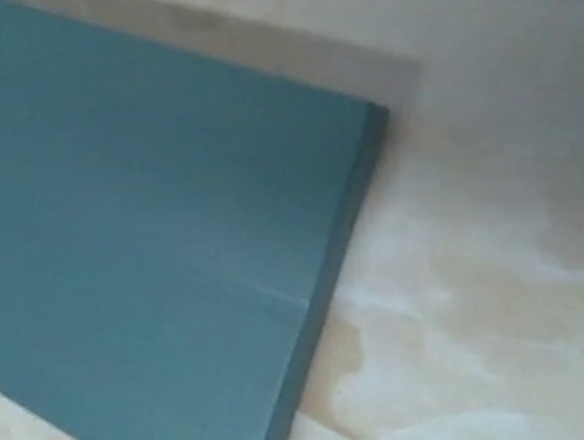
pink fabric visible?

no

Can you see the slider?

no

Compute the norm of the vector from the book seen at (103, 230) to the spot at (59, 9). [centimeters] Just the number.

6.0

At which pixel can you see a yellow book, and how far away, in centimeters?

no yellow book visible

